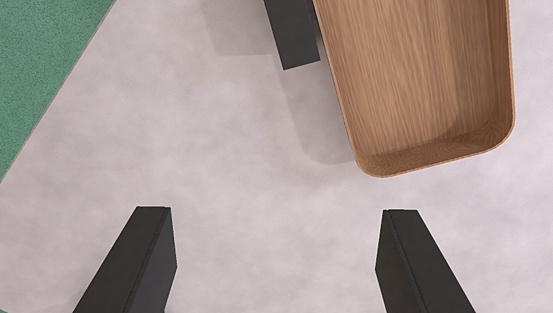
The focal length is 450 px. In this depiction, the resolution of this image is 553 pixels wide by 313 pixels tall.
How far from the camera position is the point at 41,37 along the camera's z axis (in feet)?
4.332

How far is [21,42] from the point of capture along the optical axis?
1.327 m

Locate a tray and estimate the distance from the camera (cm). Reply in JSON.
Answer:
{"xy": [419, 79], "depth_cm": 38.7}

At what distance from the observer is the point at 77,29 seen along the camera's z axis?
130.9 cm

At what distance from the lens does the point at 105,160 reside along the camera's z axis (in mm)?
430

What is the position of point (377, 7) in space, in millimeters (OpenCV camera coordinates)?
(79, -117, 358)

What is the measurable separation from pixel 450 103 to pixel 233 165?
0.670 ft

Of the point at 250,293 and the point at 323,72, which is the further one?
the point at 250,293

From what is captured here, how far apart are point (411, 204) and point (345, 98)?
0.136 m

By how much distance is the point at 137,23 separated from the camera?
368 millimetres

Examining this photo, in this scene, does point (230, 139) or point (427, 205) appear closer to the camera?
point (230, 139)

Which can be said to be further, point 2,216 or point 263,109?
point 2,216

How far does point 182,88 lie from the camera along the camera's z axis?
395mm

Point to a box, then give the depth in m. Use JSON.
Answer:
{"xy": [293, 32], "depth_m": 0.327}

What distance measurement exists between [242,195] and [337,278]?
150mm

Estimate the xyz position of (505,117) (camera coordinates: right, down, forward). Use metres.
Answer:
(0.191, -0.033, 0.379)

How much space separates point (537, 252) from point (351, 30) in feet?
1.051

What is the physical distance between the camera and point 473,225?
46.8cm

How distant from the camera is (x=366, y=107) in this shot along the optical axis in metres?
0.400
